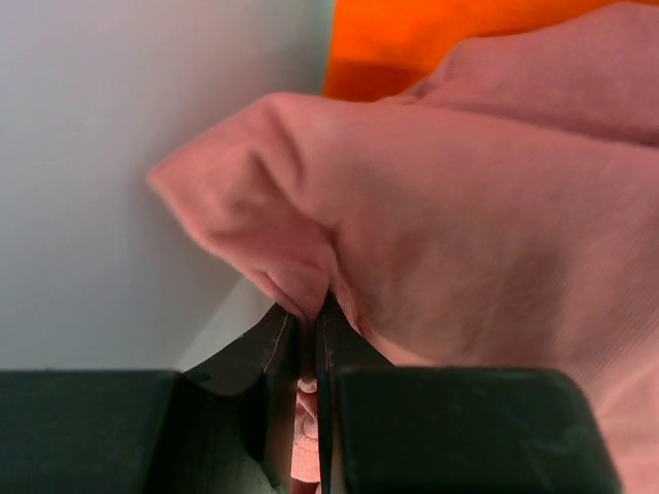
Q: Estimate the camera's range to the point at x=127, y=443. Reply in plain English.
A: About 33 mm from the camera.
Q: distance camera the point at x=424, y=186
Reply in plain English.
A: 130 mm.
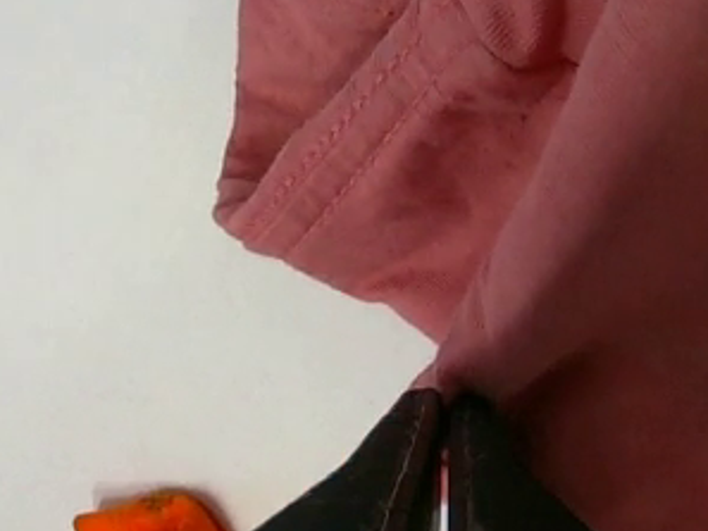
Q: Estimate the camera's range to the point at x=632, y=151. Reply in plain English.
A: About 121 mm from the camera.
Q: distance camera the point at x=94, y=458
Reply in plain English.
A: 311 mm.
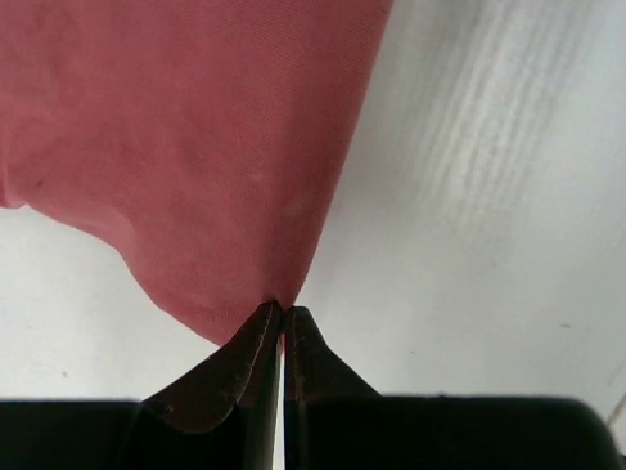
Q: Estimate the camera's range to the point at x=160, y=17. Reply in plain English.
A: About 178 mm from the camera.
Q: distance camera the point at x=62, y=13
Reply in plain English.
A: 180 mm.
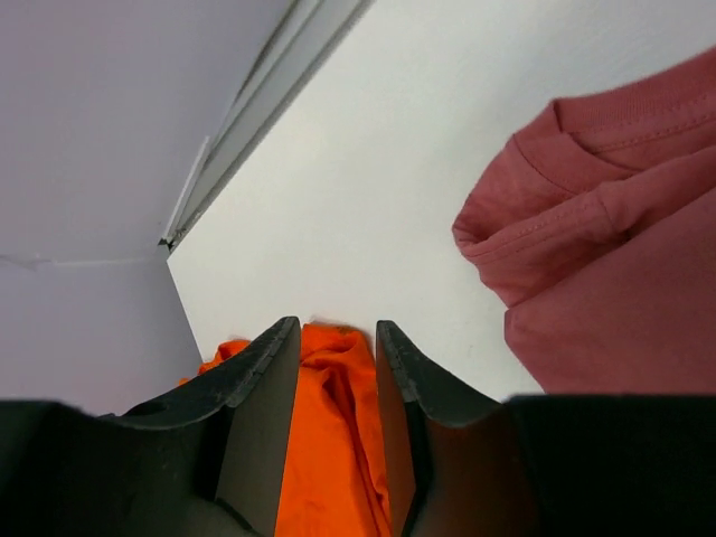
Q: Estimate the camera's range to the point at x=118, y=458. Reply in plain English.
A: About 43 mm from the camera.
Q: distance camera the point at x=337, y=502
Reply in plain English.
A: 307 mm.
